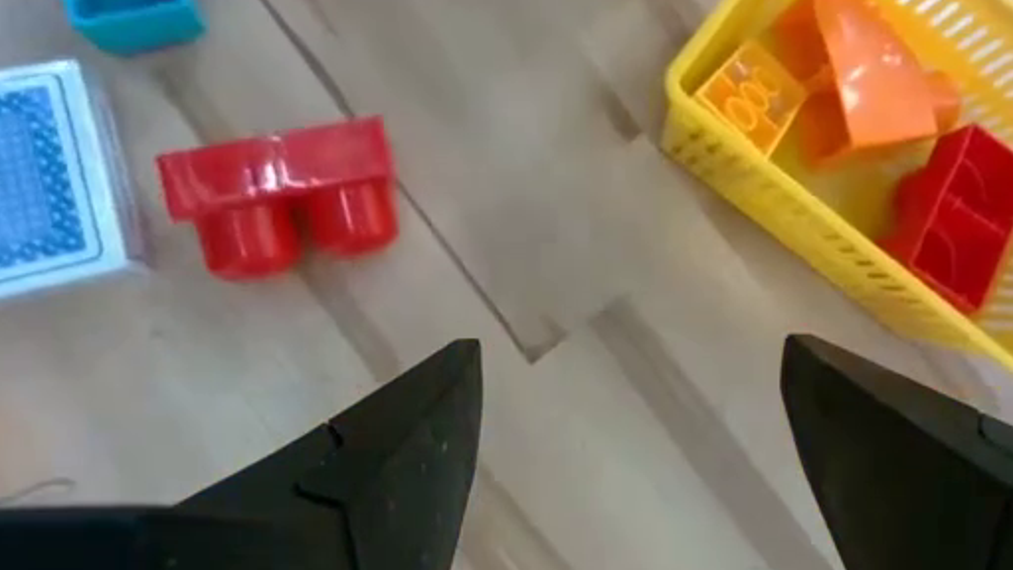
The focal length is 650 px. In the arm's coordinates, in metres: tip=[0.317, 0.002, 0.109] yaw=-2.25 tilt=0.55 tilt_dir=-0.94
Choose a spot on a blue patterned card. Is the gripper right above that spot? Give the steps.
Blue patterned card: pixel (28, 189)
Going straight down, the gripper lands at: (562, 372)
Gap right in the image ≈ -0.157 m
Gap up in the image ≈ 0.052 m
Image right, in the arm's axes = (cos(yaw), sin(yaw)) = (cos(-2.25), sin(-2.25)) = (-0.628, -0.778)
Image up, in the arm's axes = (-sin(yaw), cos(yaw)) = (0.778, -0.628)
Move = gap right * image right + gap up * image up = -0.157 * (-0.628, -0.778) + 0.052 * (0.778, -0.628) = (0.139, 0.089) m
Goal = tip + move = (0.317, 0.002) + (0.139, 0.089) = (0.456, 0.091) m
Distance to move = sqrt(0.139^2 + 0.089^2) = 0.165 m
Lined up (within 0.02 m)? 0.165 >= 0.02, so no
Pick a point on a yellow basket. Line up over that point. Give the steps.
Yellow basket: pixel (857, 278)
Going straight down, the gripper lands at: (562, 372)
Gap right in the image ≈ 0.103 m
Gap up in the image ≈ 0.033 m
Image right, in the arm's axes = (cos(yaw), sin(yaw)) = (cos(-2.25), sin(-2.25)) = (-0.628, -0.778)
Image up, in the arm's axes = (-sin(yaw), cos(yaw)) = (0.778, -0.628)
Move = gap right * image right + gap up * image up = 0.103 * (-0.628, -0.778) + 0.033 * (0.778, -0.628) = (-0.039, -0.101) m
Goal = tip + move = (0.317, 0.002) + (-0.039, -0.101) = (0.278, -0.099) m
Distance to move = sqrt((-0.039)^2 + (-0.101)^2) = 0.108 m
Lined up before moving (within 0.02 m)? 0.108 >= 0.02, so no
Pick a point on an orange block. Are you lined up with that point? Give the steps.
Orange block: pixel (750, 103)
Going straight down, the gripper lands at: (562, 372)
Gap right in the image ≈ 0.063 m
Gap up in the image ≈ 0.094 m
Image right, in the arm's axes = (cos(yaw), sin(yaw)) = (cos(-2.25), sin(-2.25)) = (-0.628, -0.778)
Image up, in the arm's axes = (-sin(yaw), cos(yaw)) = (0.778, -0.628)
Move = gap right * image right + gap up * image up = 0.063 * (-0.628, -0.778) + 0.094 * (0.778, -0.628) = (0.034, -0.108) m
Goal = tip + move = (0.317, 0.002) + (0.034, -0.108) = (0.351, -0.106) m
Distance to move = sqrt(0.034^2 + (-0.108)^2) = 0.113 m
Lined up (within 0.02 m)? 0.113 >= 0.02, so no
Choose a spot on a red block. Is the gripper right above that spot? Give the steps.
Red block: pixel (964, 208)
Going straight down, the gripper lands at: (562, 372)
Gap right in the image ≈ 0.135 m
Gap up in the image ≈ 0.056 m
Image right, in the arm's axes = (cos(yaw), sin(yaw)) = (cos(-2.25), sin(-2.25)) = (-0.628, -0.778)
Image up, in the arm's axes = (-sin(yaw), cos(yaw)) = (0.778, -0.628)
Move = gap right * image right + gap up * image up = 0.135 * (-0.628, -0.778) + 0.056 * (0.778, -0.628) = (-0.041, -0.140) m
Goal = tip + move = (0.317, 0.002) + (-0.041, -0.140) = (0.276, -0.138) m
Distance to move = sqrt((-0.041)^2 + (-0.140)^2) = 0.146 m
Lined up (within 0.02 m)? 0.146 >= 0.02, so no
